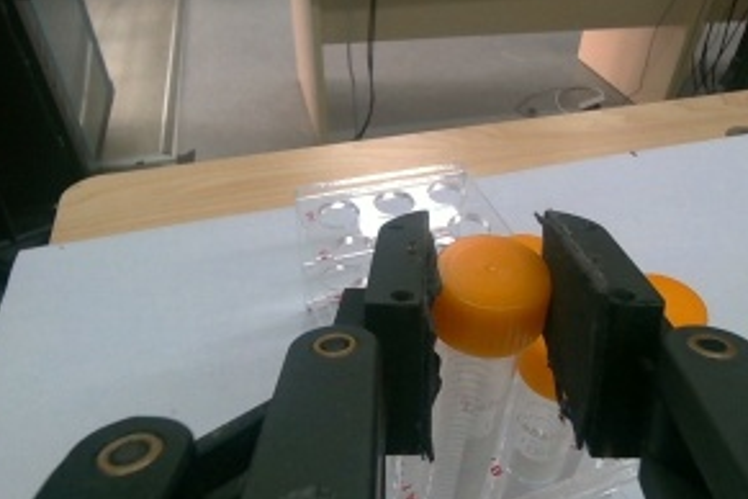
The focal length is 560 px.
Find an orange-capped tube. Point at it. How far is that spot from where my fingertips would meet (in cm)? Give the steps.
Where the fingertips would meet: at (475, 289), depth ≈ 11.4 cm
Orange-capped tube: at (494, 276), depth ≈ 10.2 cm
Forward = object depth − fingertip depth = 10.2 − 11.4 = -1.2 cm
Right of the fingertips ≈ 0.2 cm
Down from the fingertips ≈ -0.3 cm
Straight-line distance = √(forward² + right² + down²) = √((-1.2)² + 0.2² + (-0.3)²) = 1.3 cm
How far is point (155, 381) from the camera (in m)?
0.25
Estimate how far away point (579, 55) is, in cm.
229.6
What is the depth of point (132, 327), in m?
0.27
